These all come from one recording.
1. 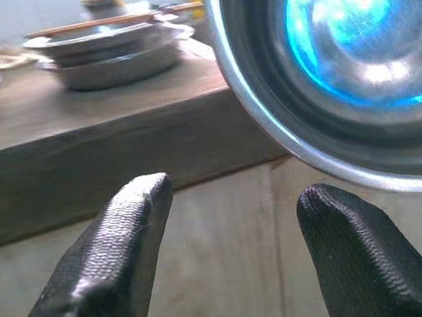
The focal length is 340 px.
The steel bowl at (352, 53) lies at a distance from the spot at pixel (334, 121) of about 35mm.
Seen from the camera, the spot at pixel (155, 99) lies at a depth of 295mm.
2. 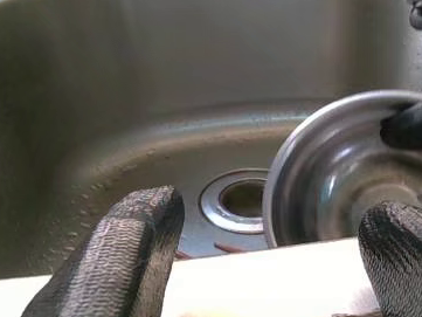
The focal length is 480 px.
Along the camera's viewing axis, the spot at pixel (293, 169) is 269mm out.
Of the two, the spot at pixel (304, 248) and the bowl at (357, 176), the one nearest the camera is the spot at pixel (304, 248).
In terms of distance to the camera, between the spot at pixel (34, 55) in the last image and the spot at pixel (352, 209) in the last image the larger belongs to the spot at pixel (34, 55) in the last image.
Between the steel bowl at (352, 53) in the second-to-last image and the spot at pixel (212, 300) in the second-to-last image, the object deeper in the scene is the spot at pixel (212, 300) in the second-to-last image.
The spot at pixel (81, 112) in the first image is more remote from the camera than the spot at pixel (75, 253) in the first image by 236mm.
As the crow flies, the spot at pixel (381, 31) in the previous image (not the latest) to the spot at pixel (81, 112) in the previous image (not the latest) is 244mm.
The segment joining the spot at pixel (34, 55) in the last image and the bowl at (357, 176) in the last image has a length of 313mm.
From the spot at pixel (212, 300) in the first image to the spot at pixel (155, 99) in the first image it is 271mm.
